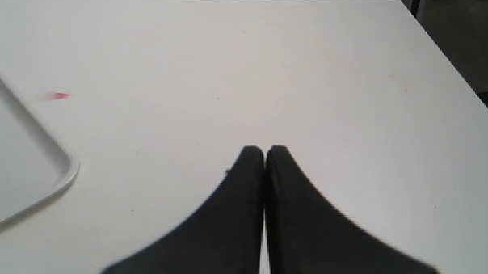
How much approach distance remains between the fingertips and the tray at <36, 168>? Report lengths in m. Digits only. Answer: 0.228
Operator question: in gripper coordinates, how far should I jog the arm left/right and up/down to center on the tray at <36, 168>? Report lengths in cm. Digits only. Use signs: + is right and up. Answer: -20.6, -13.1
